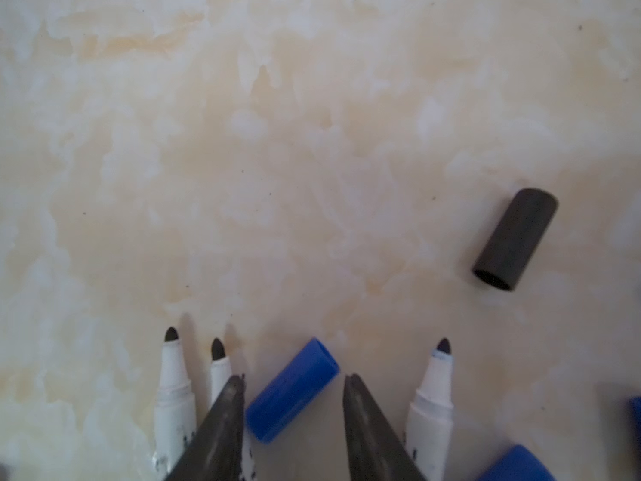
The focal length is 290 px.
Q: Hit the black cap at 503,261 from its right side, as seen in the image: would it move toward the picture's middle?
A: Yes.
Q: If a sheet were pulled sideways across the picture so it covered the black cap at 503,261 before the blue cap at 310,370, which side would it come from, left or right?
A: Right.
